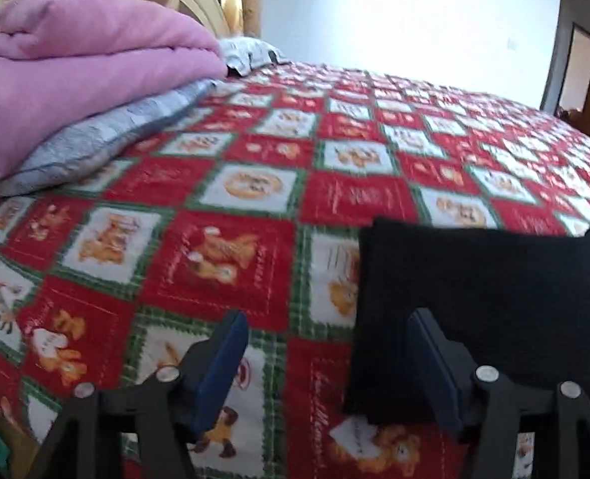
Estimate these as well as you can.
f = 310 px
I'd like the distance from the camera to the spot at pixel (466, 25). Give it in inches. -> about 64.5 in
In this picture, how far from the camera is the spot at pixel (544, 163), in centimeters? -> about 47.1 cm
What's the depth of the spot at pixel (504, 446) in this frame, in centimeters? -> about 4.3 cm
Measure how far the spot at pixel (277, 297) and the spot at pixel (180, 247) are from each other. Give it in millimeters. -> about 81 mm
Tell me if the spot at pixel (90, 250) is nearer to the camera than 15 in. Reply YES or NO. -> YES
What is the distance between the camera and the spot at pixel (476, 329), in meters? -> about 0.146 m
